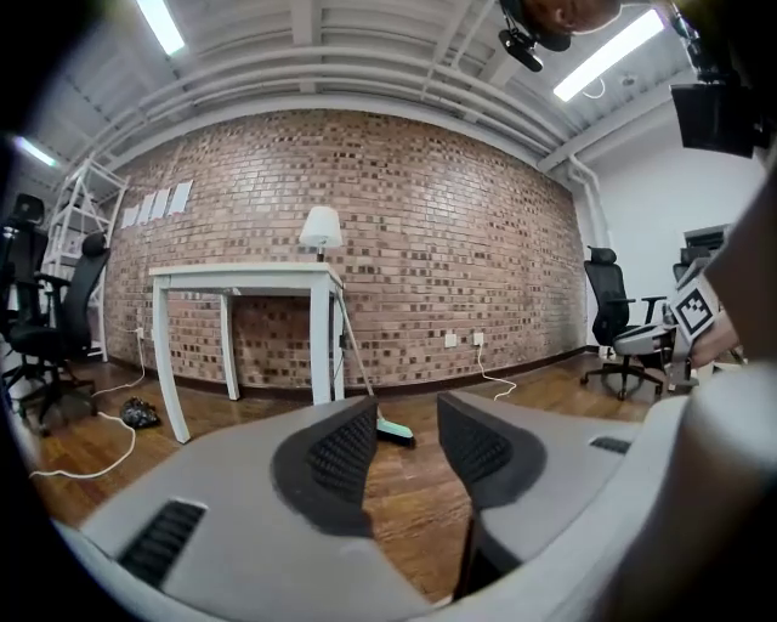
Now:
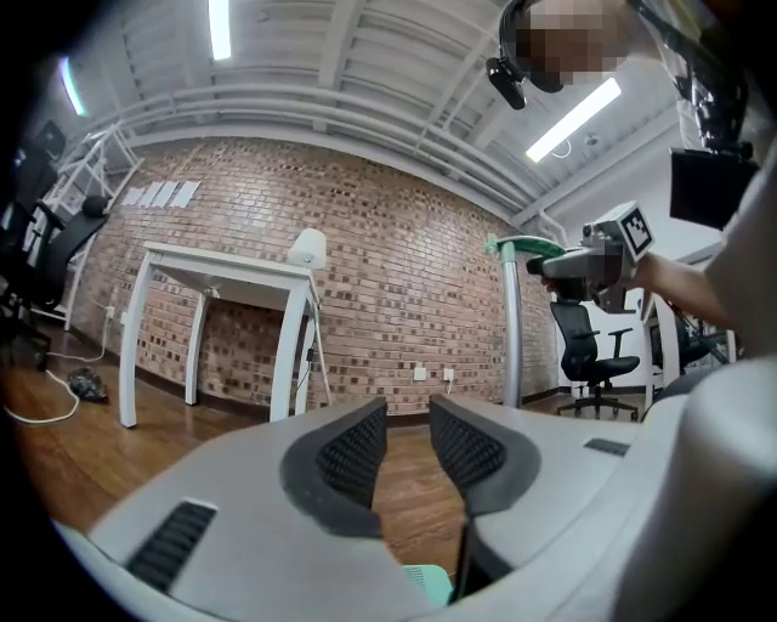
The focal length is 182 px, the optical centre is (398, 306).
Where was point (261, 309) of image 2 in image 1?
[285, 297]
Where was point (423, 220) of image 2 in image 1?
[441, 173]
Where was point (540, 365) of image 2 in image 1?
[570, 323]
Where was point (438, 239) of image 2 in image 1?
[461, 194]
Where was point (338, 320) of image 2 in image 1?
[363, 296]
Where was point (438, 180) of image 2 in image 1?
[453, 124]
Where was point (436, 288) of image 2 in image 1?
[462, 249]
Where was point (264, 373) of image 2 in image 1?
[299, 358]
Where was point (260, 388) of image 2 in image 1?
[298, 372]
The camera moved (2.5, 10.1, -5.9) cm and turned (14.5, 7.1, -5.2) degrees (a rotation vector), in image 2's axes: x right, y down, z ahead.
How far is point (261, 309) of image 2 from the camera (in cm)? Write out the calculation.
Match in image 1: (285, 297)
Lens distortion: too large to triangulate
Depth by eye: about 97.4 cm
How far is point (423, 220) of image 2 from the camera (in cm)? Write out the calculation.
Match in image 1: (441, 173)
Lens distortion: too large to triangulate
Depth by eye: about 160.1 cm
